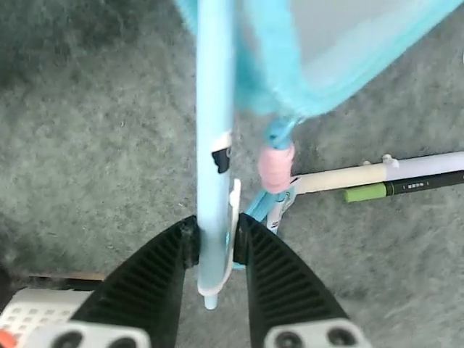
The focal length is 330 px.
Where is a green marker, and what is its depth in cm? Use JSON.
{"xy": [406, 186], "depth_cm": 21.4}
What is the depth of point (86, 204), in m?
0.21
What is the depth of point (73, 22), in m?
0.17
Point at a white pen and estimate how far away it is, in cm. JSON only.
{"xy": [347, 176], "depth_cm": 21.2}
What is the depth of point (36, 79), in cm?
18.4
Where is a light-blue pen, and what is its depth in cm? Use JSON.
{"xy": [215, 109], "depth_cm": 10.0}
